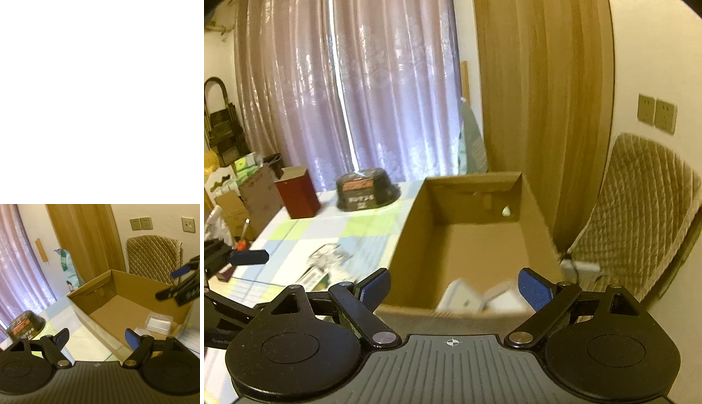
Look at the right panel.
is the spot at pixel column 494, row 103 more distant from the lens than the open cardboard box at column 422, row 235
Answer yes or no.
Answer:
Yes.
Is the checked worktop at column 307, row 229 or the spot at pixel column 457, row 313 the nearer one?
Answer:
The spot at pixel column 457, row 313 is closer.
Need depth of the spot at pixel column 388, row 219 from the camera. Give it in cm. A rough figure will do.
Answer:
It's roughly 60 centimetres from the lens.
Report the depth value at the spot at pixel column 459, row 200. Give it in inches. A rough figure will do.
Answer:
20 inches from the camera.
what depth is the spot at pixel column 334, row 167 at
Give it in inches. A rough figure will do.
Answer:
It's about 62 inches away.
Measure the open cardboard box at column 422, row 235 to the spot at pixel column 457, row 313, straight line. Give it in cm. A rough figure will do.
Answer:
The distance is about 24 centimetres.
